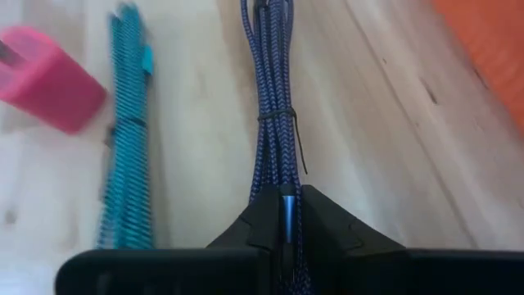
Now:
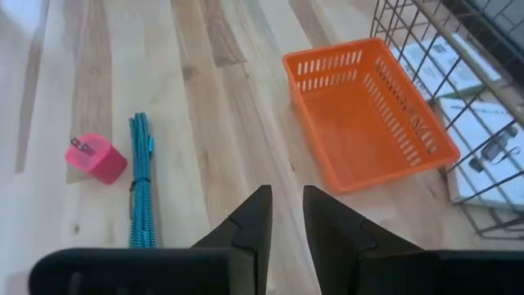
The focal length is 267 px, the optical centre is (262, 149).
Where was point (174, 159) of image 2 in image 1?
[192, 86]
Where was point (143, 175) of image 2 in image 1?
[131, 113]
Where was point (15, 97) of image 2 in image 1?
out of view
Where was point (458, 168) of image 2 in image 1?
out of view
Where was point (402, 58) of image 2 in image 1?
out of view
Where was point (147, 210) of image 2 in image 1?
[136, 182]
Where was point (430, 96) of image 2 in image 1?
out of view
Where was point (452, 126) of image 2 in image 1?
out of view
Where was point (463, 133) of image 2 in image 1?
out of view
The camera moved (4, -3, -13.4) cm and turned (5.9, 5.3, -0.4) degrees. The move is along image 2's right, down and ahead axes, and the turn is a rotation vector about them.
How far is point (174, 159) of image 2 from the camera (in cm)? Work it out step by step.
Same point in image 1: (192, 86)
Lens distortion: small
Without the rotation = (192, 86) rotated by (-5.9, -5.3, 0.4) degrees = (167, 112)
Parallax in y = 112 - 159 = -47 px
Pixels from centre = 112 - 149 = -37 px
Depth = (focal length × move down - pixels from centre × move ahead) / parallax = (267 × (-3) - (-37) × (-13.4)) / (-47) = (-801 - 495.8) / (-47) = -1296.8 / (-47) = 27.6 cm
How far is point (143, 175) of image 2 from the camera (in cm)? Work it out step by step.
Same point in image 1: (131, 113)
Lens distortion: small
Without the rotation = (131, 113) rotated by (-5.9, -5.3, 0.4) degrees = (100, 139)
Parallax in x = 100 - 143 = -43 px
Pixels from centre = 100 - 262 = -162 px
Depth = (focal length × move right - pixels from centre × move ahead) / parallax = (267 × 4 - (-162) × (-13.4)) / (-43) = (1068 - 2170.8) / (-43) = -1102.8 / (-43) = 25.6 cm
